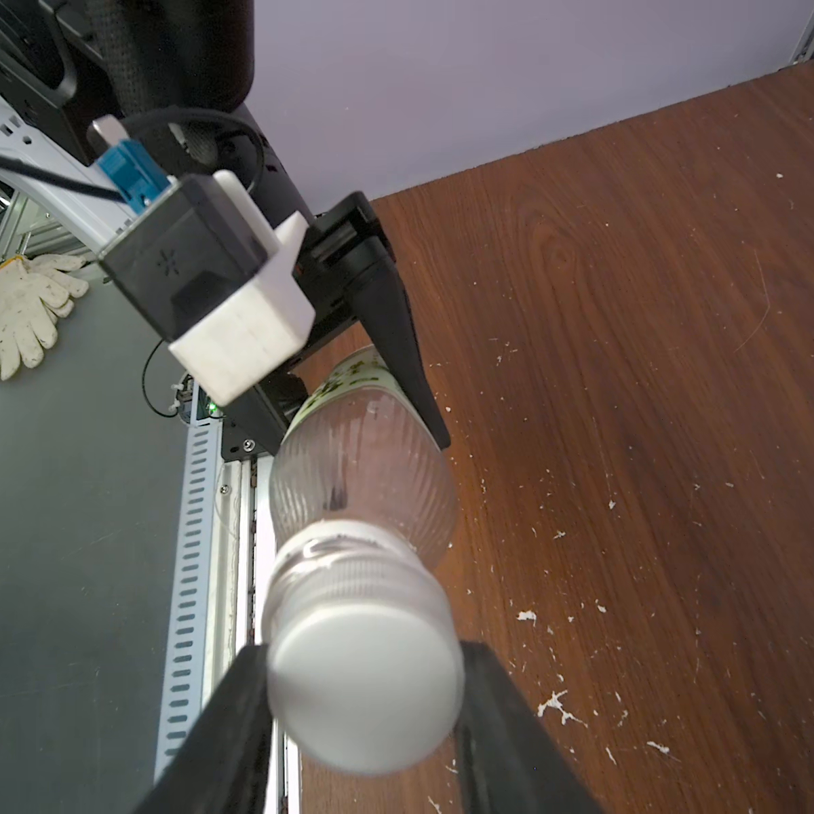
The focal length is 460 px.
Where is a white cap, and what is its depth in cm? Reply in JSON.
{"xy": [364, 648], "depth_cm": 8.3}
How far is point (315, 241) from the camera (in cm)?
17.2
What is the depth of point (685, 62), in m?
0.573
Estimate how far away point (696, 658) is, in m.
0.326
